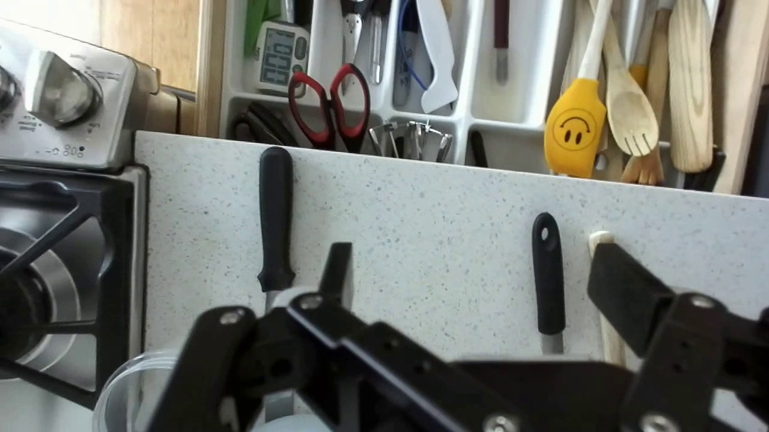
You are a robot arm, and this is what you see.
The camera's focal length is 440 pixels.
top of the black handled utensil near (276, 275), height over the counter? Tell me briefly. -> It reaches 0.8 in.
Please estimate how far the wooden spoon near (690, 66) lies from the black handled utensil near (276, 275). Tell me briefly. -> That's roughly 21.1 in.
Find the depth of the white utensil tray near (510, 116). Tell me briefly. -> Its depth is about 22.1 in.
